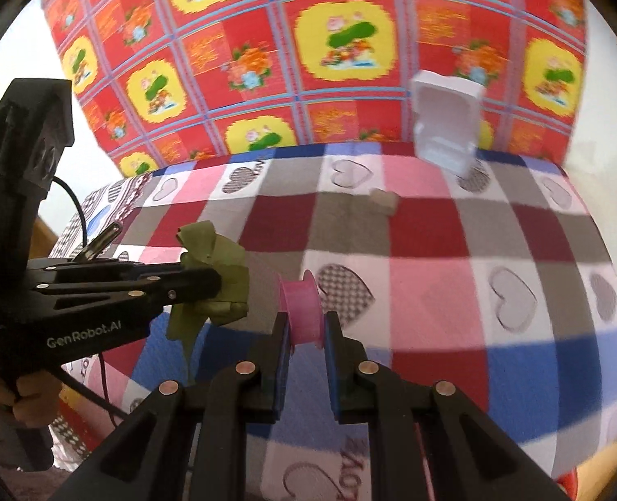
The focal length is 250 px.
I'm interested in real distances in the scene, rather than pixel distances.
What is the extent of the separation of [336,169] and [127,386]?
328mm

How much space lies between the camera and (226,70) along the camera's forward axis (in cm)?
26.2

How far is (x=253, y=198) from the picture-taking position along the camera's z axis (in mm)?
288

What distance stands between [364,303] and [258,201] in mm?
170

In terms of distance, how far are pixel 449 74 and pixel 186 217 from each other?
38.2cm

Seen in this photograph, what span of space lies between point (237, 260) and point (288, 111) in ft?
0.80

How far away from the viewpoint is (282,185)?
29.2cm

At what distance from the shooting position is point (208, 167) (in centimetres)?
36.5

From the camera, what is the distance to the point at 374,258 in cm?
20.7

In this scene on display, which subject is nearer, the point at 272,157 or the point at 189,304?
the point at 189,304

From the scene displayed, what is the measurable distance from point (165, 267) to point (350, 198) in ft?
0.62

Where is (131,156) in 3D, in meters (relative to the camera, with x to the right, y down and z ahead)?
(-0.366, -0.196, 0.398)

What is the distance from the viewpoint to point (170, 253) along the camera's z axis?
0.27 m

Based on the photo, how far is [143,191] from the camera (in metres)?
0.38

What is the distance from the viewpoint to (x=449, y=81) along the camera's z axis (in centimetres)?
17.4

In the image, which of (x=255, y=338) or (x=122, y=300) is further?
(x=255, y=338)

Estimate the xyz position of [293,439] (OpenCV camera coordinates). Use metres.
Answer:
(-0.010, 0.124, 0.131)

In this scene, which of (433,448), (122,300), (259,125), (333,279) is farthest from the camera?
(259,125)

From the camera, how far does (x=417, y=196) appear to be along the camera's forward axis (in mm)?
241

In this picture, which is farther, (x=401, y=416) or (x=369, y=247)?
(x=369, y=247)

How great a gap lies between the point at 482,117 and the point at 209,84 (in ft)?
1.25

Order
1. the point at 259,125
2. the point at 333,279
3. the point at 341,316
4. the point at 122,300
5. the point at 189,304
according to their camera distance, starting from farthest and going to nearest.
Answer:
the point at 259,125
the point at 333,279
the point at 341,316
the point at 189,304
the point at 122,300

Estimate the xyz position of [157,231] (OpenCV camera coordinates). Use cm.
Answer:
(-20.6, -2.7, 29.8)
